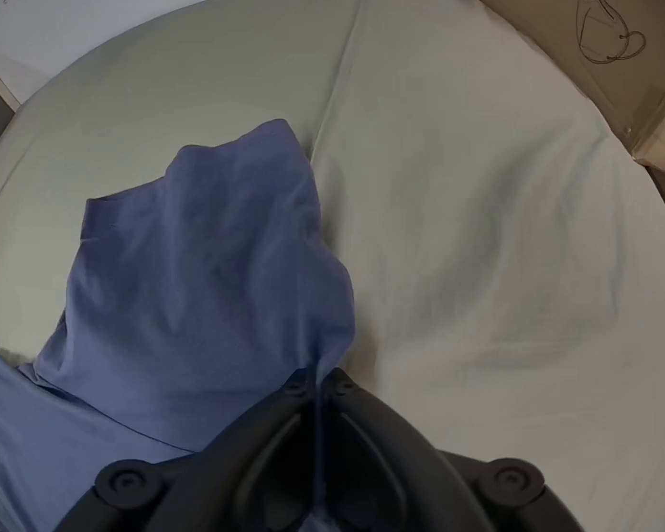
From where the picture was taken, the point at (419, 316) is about 5 inches away.
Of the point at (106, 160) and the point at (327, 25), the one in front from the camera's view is the point at (106, 160).
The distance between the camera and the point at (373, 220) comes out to 5 inches.
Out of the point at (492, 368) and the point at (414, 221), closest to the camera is the point at (492, 368).
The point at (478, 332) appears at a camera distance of 5 inches.
